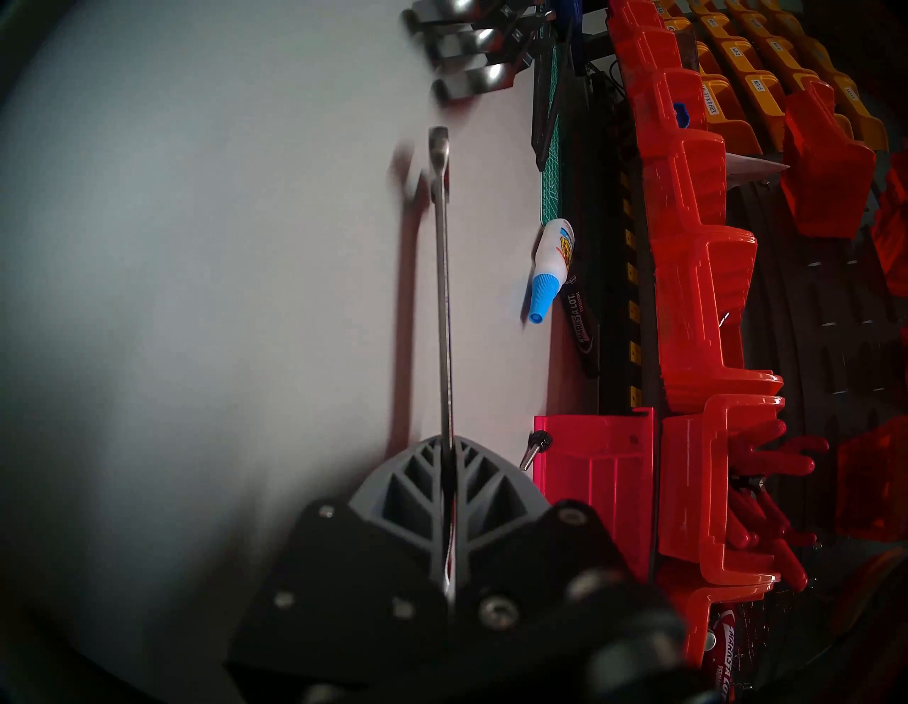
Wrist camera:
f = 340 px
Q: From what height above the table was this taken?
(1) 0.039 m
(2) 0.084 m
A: 2
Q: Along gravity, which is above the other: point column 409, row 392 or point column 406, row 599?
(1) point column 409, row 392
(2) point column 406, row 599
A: 2
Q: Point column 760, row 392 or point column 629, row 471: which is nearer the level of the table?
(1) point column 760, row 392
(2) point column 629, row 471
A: 2
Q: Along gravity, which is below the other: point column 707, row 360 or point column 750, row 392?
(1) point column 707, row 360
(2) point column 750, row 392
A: 1
